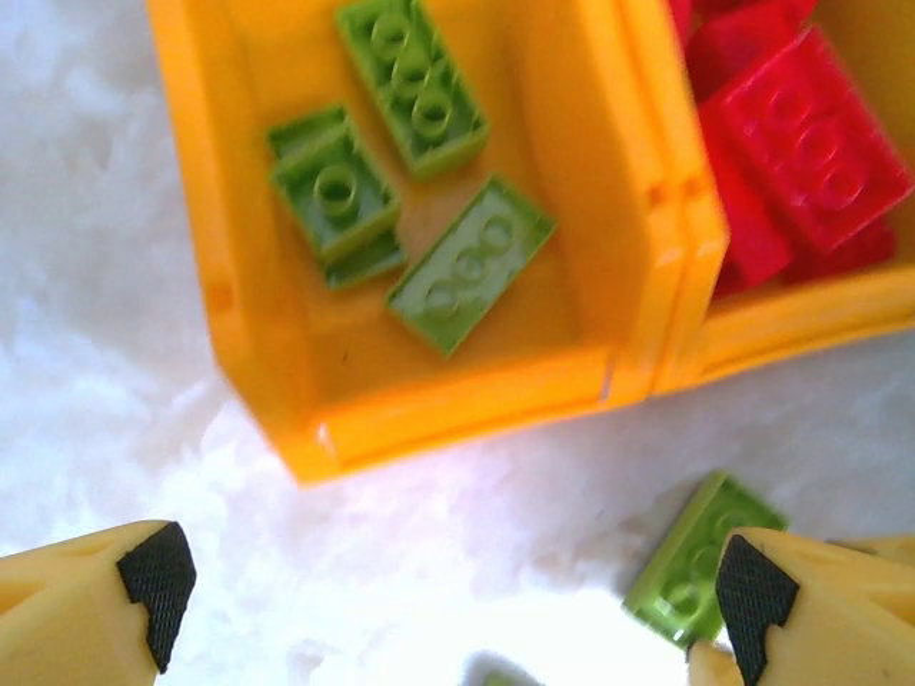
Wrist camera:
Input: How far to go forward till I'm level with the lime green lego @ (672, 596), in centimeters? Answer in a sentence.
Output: The forward offset of the lime green lego @ (672, 596) from the gripper's fingertips along the tool axis is 7.6 cm.
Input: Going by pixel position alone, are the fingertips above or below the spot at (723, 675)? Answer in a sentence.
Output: In the camera image, the fingertips are above the spot at (723, 675).
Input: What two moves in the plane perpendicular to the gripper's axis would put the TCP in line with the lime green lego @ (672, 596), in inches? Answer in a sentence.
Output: To center the lime green lego @ (672, 596) on the tool axis, the gripper moves 3.2 in right and 4.0 in down.
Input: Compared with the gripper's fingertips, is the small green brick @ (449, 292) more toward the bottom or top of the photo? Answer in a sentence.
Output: The small green brick @ (449, 292) is nearer the top of the photo than the gripper's fingertips.
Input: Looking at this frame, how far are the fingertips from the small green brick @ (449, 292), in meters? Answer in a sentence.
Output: From the end effector fingertips to the small green brick @ (449, 292) it is 0.122 m.
